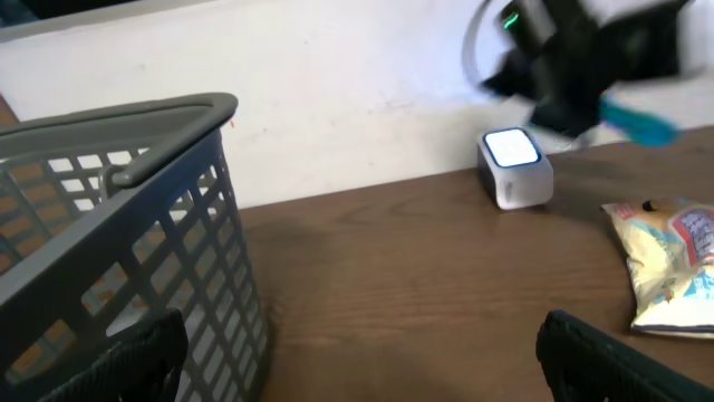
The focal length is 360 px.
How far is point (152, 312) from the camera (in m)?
0.201
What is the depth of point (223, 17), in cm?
54.7
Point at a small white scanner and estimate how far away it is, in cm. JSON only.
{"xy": [515, 168], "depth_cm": 53.1}
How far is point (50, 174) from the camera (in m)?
0.359
